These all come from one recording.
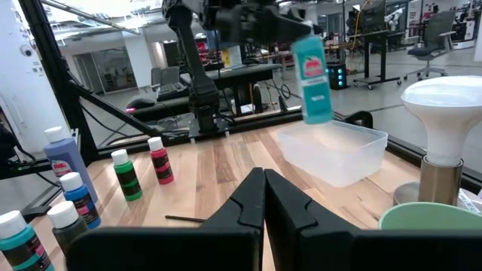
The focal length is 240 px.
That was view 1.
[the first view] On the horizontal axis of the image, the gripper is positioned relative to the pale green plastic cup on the left.
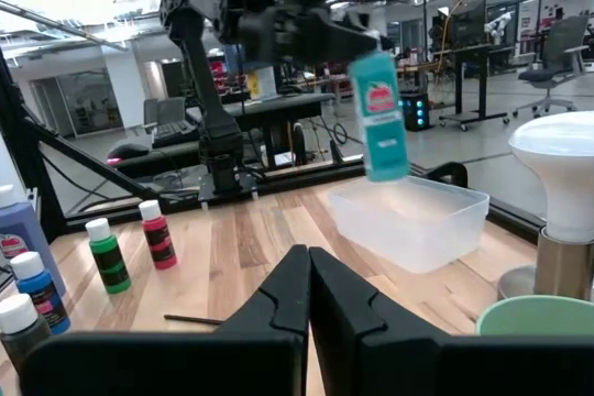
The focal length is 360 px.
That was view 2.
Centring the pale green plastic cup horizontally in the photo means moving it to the left.
